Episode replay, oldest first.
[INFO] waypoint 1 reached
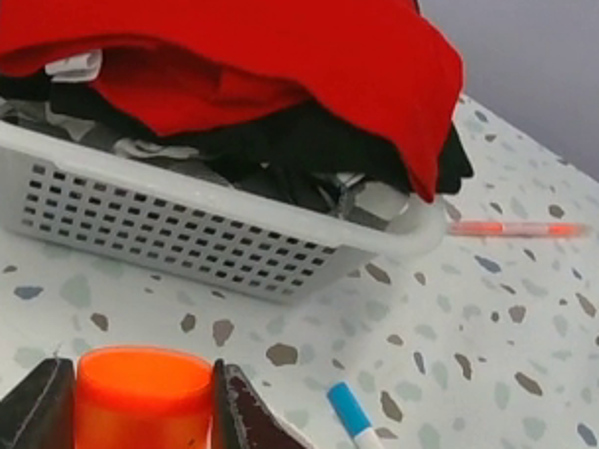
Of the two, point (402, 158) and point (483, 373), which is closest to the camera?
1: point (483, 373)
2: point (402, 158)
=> 2
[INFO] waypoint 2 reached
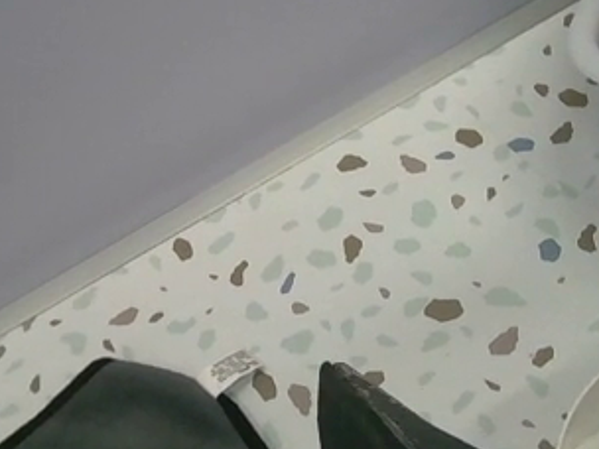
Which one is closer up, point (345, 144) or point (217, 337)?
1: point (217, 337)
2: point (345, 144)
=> 1
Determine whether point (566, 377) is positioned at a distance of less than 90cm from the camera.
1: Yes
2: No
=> 1
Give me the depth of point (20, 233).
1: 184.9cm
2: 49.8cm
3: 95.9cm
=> 2
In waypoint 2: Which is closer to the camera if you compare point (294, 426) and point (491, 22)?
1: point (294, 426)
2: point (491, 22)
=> 1
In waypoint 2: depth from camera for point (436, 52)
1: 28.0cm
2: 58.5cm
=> 2
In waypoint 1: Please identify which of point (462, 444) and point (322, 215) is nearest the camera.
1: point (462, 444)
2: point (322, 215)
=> 2
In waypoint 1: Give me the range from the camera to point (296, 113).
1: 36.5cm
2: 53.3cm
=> 1
